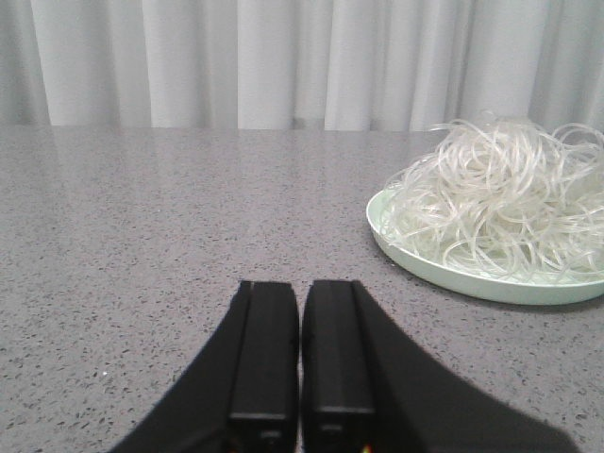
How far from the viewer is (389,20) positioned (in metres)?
0.673

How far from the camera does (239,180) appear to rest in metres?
0.483

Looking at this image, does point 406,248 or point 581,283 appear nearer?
point 581,283

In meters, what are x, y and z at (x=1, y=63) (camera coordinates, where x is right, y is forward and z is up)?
(-0.449, 0.694, 0.211)

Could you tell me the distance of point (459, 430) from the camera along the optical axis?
0.198ft

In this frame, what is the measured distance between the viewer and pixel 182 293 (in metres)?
0.286

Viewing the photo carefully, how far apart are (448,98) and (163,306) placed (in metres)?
0.574

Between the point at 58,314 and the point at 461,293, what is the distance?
239 millimetres

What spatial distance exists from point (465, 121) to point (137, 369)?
637mm

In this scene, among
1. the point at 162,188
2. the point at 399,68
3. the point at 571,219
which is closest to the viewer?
the point at 571,219

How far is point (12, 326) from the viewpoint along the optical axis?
0.255 m

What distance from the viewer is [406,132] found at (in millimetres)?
696

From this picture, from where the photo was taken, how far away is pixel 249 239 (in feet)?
1.170

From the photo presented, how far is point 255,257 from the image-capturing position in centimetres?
33.0

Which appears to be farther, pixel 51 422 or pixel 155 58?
pixel 155 58

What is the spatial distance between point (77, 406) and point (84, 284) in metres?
0.106

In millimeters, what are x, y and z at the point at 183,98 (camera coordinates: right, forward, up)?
(-180, 700, 161)

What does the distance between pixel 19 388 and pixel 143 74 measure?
0.579m

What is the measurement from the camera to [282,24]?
2.152 feet

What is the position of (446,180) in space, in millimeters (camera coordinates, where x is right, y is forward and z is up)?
(97, 312, 17)

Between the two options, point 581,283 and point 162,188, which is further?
point 162,188

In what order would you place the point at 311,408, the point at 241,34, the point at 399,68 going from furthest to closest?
the point at 399,68, the point at 241,34, the point at 311,408

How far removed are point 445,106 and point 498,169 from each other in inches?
16.97
